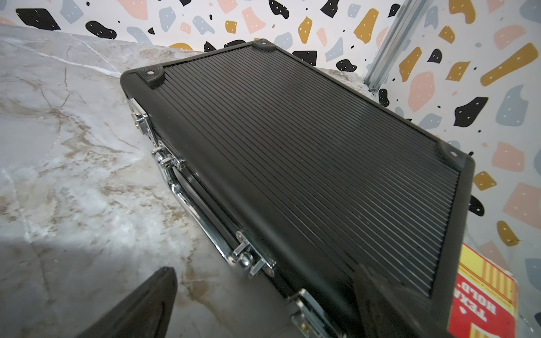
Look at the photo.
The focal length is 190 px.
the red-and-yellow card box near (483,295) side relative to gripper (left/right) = right
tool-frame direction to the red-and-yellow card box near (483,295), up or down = down
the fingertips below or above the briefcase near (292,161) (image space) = below
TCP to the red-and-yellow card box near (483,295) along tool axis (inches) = 1.2
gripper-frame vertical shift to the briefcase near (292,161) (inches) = up by 1.1
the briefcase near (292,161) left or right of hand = right
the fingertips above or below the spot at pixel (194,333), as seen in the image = above
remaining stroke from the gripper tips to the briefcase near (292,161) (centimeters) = 6.8
